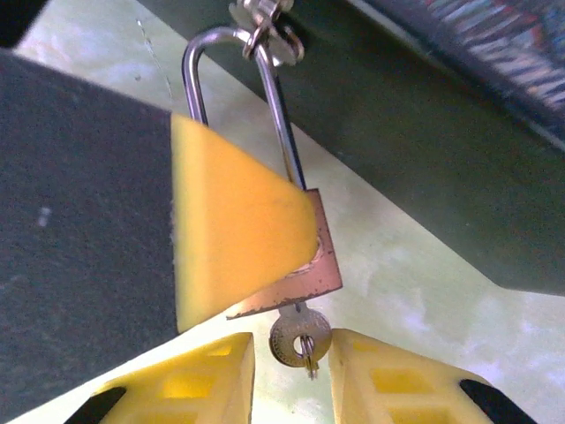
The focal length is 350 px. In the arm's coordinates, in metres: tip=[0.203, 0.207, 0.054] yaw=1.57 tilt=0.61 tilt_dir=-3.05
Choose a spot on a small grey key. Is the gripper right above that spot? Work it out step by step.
Small grey key: pixel (299, 336)
Where the gripper would land: (291, 347)
Gap right in the picture: about 0.002 m
Gap up in the picture: about 0.004 m
Picture right, in the arm's axes = (cos(yaw), sin(yaw)) = (cos(1.57), sin(1.57)) = (0.001, 1.000)
Picture up, in the arm's axes = (-sin(yaw), cos(yaw)) = (-1.000, 0.001)
Move = gap right * picture right + gap up * picture up = 0.002 * (0.001, 1.000) + 0.004 * (-1.000, 0.001) = (-0.004, 0.002) m
New position = tip + move = (0.203, 0.207) + (-0.004, 0.002) = (0.199, 0.209) m
Distance to move = sqrt((-0.004)^2 + 0.002^2) = 0.004 m
Lined up (within 0.02 m)? 0.004 < 0.02, so yes
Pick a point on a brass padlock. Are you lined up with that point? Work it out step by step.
Brass padlock: pixel (320, 260)
Where the gripper would land: (291, 347)
Gap right in the picture: about 0.008 m
Gap up in the picture: about 0.023 m
Picture right, in the arm's axes = (cos(yaw), sin(yaw)) = (cos(1.57), sin(1.57)) = (0.001, 1.000)
Picture up, in the arm's axes = (-sin(yaw), cos(yaw)) = (-1.000, 0.001)
Move = gap right * picture right + gap up * picture up = 0.008 * (0.001, 1.000) + 0.023 * (-1.000, 0.001) = (-0.023, 0.008) m
New position = tip + move = (0.203, 0.207) + (-0.023, 0.008) = (0.180, 0.215) m
Distance to move = sqrt((-0.023)^2 + 0.008^2) = 0.024 m
Lined up (within 0.02 m)? 0.024 >= 0.02, so no
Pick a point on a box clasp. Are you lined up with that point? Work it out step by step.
Box clasp: pixel (266, 21)
Where the gripper would land: (291, 347)
Gap right in the picture: about -0.002 m
Gap up in the picture: about 0.073 m
Picture right, in the arm's axes = (cos(yaw), sin(yaw)) = (cos(1.57), sin(1.57)) = (0.001, 1.000)
Picture up, in the arm's axes = (-sin(yaw), cos(yaw)) = (-1.000, 0.001)
Move = gap right * picture right + gap up * picture up = -0.002 * (0.001, 1.000) + 0.073 * (-1.000, 0.001) = (-0.073, -0.002) m
New position = tip + move = (0.203, 0.207) + (-0.073, -0.002) = (0.130, 0.205) m
Distance to move = sqrt((-0.073)^2 + (-0.002)^2) = 0.073 m
Lined up (within 0.02 m)? 0.073 >= 0.02, so no
